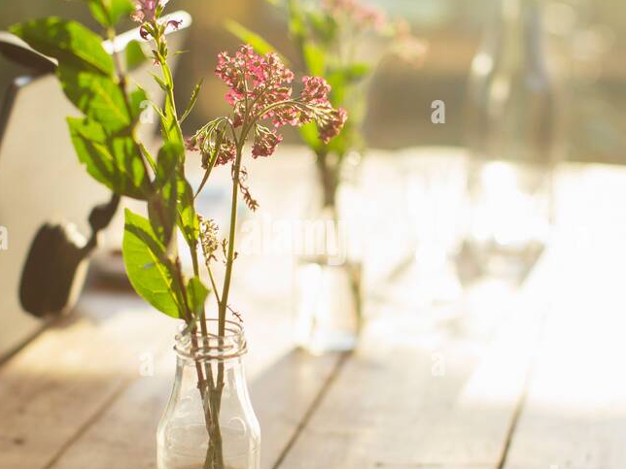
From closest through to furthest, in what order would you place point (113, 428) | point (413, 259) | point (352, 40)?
point (113, 428), point (352, 40), point (413, 259)

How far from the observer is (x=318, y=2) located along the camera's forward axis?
139cm

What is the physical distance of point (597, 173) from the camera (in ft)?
7.20

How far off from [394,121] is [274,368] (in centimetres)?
328

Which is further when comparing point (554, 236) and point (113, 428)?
point (554, 236)

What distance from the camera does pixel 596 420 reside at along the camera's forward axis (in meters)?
1.18

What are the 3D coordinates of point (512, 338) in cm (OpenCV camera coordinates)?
(21, 11, 139)

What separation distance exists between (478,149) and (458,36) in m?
2.54

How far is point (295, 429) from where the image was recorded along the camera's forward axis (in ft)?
3.76

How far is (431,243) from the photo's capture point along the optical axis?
1615 mm

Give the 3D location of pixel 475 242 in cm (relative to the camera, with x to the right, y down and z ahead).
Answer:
(21, 1, 170)

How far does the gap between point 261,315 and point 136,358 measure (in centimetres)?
19

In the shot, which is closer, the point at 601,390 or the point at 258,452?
the point at 258,452

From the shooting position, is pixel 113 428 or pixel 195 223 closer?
pixel 195 223

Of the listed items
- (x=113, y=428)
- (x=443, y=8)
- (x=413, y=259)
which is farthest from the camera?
(x=443, y=8)

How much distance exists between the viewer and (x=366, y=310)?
1.48m

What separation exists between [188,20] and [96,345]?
1.89ft

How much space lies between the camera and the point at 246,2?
468 centimetres

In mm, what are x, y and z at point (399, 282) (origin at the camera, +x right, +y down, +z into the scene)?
(101, 56, 1578)

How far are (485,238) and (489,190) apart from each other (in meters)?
0.08

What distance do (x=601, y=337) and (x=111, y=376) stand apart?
51cm

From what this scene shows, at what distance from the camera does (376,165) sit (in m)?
2.12

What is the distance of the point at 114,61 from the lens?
0.83 metres
